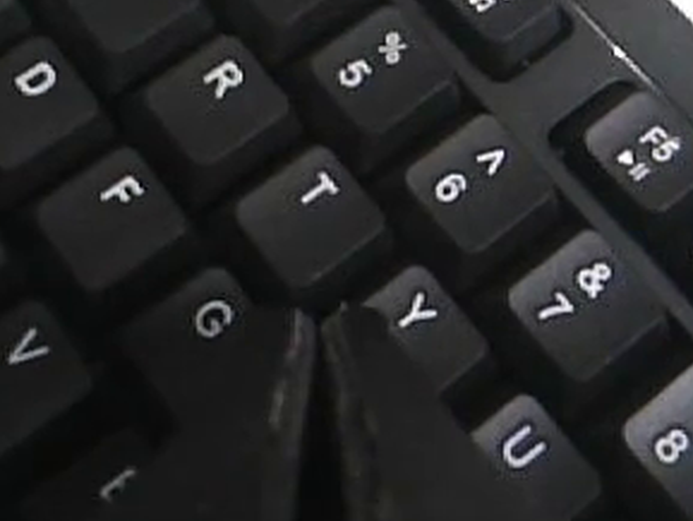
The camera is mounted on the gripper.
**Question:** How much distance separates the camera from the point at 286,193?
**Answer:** 14 cm

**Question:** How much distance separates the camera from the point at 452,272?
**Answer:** 14 cm

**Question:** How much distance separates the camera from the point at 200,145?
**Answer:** 14 cm

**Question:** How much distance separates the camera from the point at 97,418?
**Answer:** 13 cm

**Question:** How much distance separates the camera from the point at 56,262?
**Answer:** 14 cm

